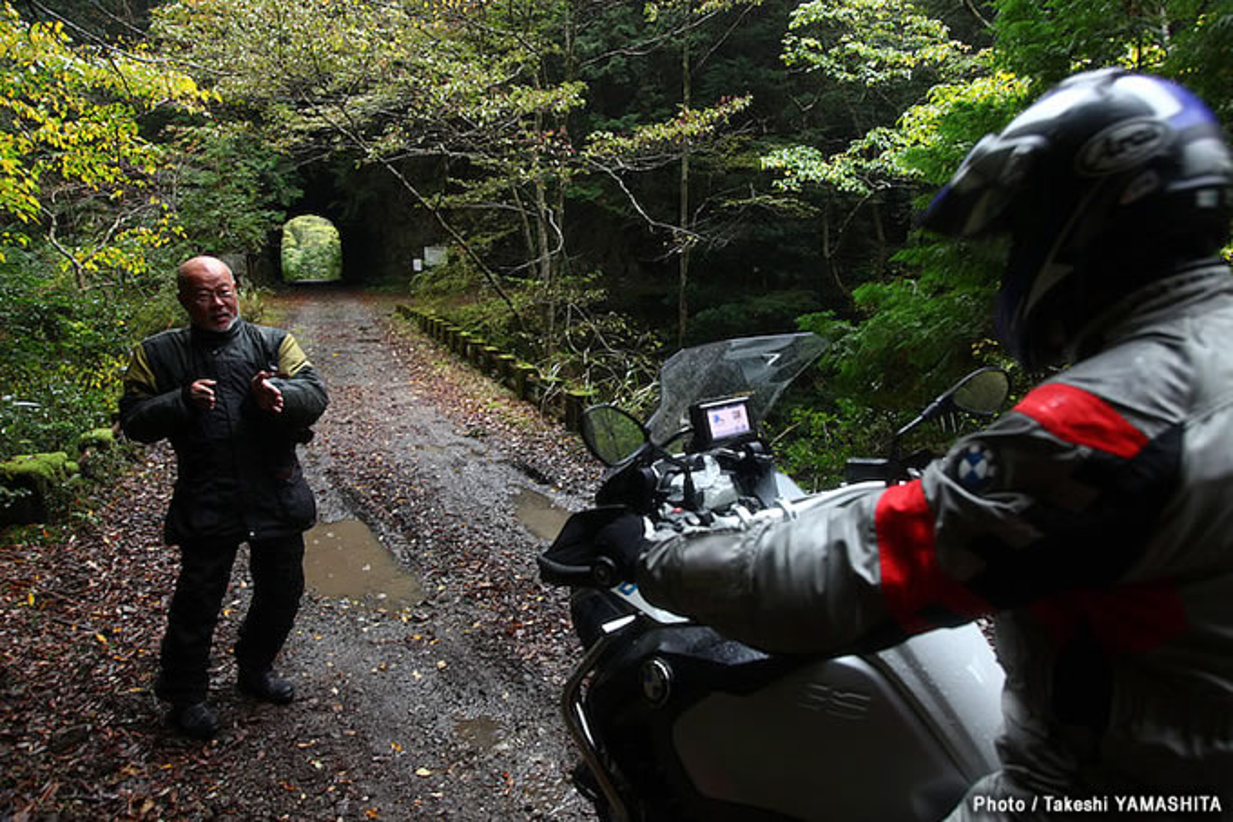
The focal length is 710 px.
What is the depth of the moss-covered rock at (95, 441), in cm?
636.3
